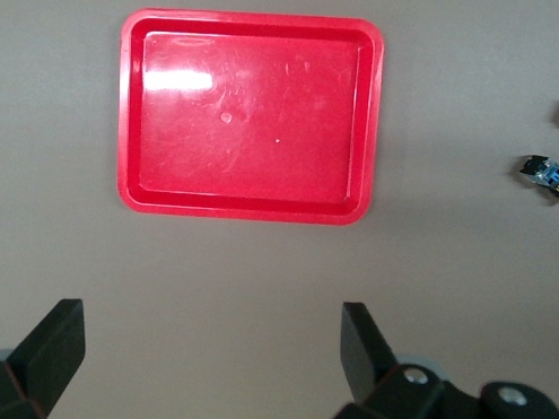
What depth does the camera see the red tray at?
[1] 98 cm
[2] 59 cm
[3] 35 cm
[2] 59 cm
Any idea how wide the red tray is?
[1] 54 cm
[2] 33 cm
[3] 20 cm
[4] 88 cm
[2] 33 cm
